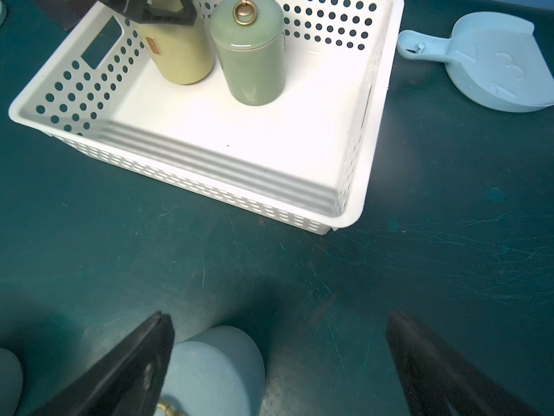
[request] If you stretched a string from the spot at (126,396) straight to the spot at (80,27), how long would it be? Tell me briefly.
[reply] About 346 millimetres, straight-line.
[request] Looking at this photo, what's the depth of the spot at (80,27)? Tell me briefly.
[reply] 248 millimetres.
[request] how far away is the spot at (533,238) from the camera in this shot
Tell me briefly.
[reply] Maybe 251 millimetres.
